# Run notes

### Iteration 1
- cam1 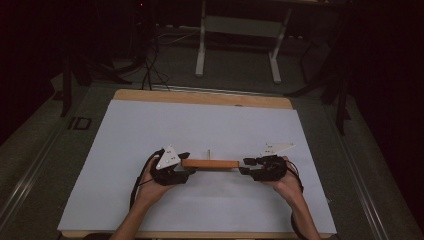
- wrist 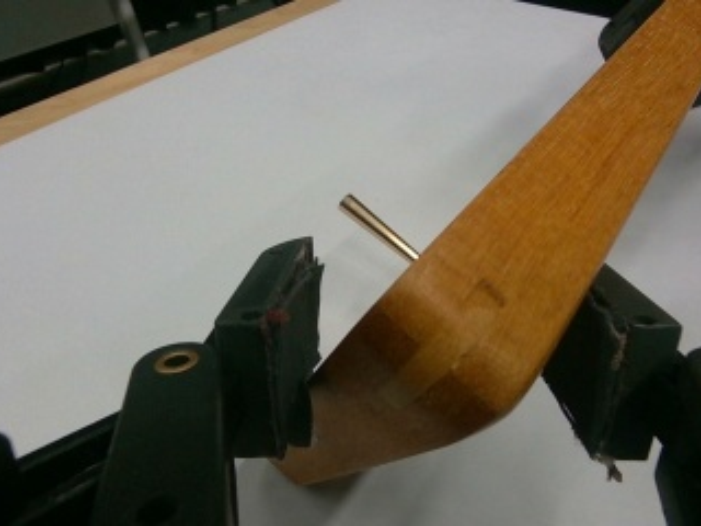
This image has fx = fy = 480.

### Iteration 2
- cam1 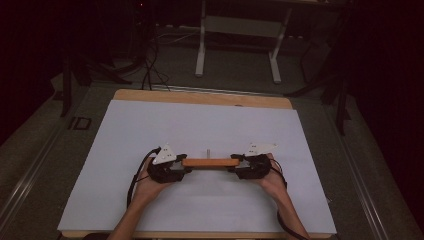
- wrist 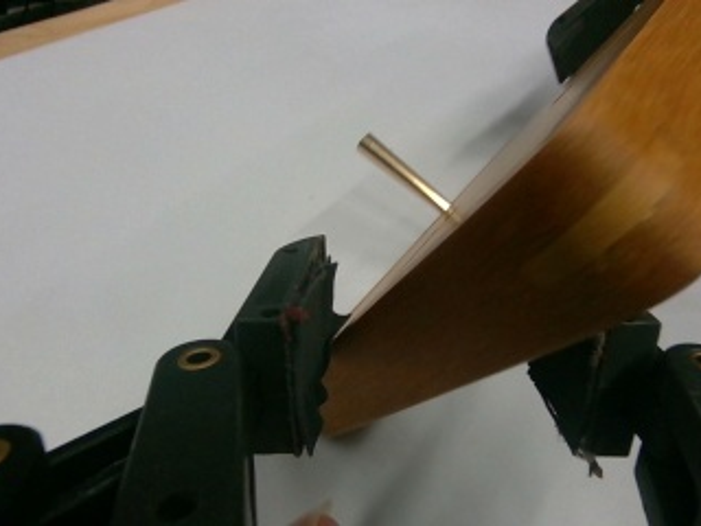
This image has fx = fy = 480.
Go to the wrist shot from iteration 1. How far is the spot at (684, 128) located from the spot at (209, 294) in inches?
11.8

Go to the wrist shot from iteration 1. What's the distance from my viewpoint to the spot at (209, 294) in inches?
8.4

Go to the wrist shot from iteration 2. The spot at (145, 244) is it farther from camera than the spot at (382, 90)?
No.

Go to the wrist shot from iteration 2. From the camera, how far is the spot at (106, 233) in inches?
7.8

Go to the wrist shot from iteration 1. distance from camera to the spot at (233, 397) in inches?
3.0

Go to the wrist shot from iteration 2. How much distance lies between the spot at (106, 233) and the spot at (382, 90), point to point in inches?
6.6

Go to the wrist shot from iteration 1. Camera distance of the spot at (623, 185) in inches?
3.2

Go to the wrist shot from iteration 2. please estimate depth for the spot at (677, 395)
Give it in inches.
2.5

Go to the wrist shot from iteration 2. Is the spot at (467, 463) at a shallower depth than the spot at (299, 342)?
No.

